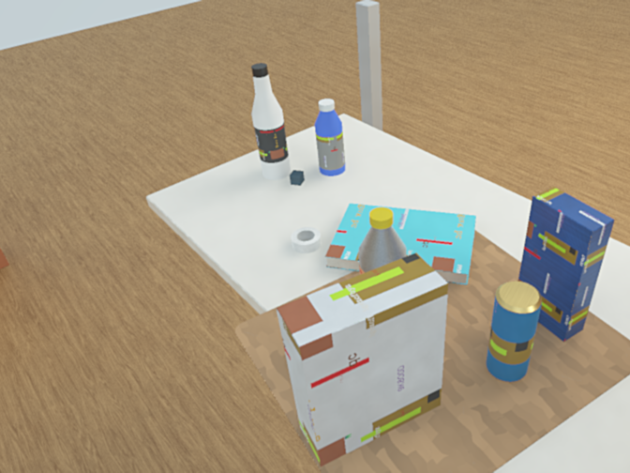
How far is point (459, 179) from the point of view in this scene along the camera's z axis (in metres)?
1.08

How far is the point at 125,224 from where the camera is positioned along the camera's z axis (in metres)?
2.26

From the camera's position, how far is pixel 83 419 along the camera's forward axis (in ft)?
5.01

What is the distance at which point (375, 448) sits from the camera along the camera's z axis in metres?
0.64

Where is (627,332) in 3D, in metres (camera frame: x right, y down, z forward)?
(0.436, 0.134, 0.732)

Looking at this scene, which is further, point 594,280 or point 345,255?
point 345,255

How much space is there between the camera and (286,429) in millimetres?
1429

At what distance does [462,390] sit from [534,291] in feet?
0.53

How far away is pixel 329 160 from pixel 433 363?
591 millimetres

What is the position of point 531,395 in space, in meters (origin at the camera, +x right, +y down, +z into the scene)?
(0.272, 0.200, 0.669)

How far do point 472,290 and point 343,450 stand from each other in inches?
13.03

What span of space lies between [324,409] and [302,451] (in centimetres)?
87.7

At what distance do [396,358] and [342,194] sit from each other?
21.43 inches

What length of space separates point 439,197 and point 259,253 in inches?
14.20

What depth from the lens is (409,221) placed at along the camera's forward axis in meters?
0.95

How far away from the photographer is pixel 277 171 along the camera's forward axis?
3.724 feet

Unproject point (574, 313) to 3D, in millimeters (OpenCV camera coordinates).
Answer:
(343, 102, 699)

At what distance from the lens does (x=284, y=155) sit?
1125mm

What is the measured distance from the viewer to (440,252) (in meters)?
0.87
